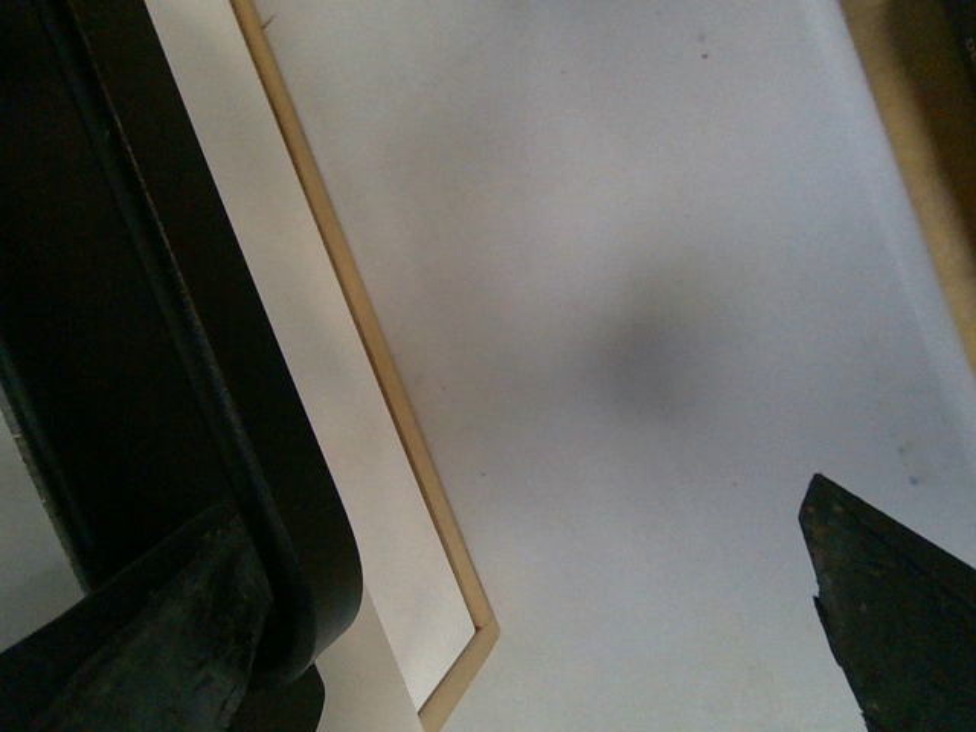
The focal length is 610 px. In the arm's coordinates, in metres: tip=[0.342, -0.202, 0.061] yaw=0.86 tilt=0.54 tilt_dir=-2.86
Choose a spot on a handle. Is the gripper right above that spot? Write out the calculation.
Handle: at (231, 382)
Where the gripper would land: (672, 356)
Gap right in the image ≈ -0.035 m
Gap up in the image ≈ 0.020 m (as if seen from straight overhead; perspective puts the point's pixel below the landing spot)
Image right, in the arm's axes = (cos(yaw), sin(yaw)) = (cos(0.86), sin(0.86)) = (0.652, 0.758)
Image up, in the arm's axes = (-sin(yaw), cos(yaw)) = (-0.758, 0.652)
Move = gap right · image right + gap up · image up = -0.035 · (0.652, 0.758) + 0.020 · (-0.758, 0.652) = (-0.038, -0.013) m
New position = tip + move = (0.342, -0.202) + (-0.038, -0.013) = (0.304, -0.215) m
Distance to move = √((-0.038)² + (-0.013)²) = 0.040 m
Lined up (within 0.02 m)? 0.040 ≥ 0.02, so no
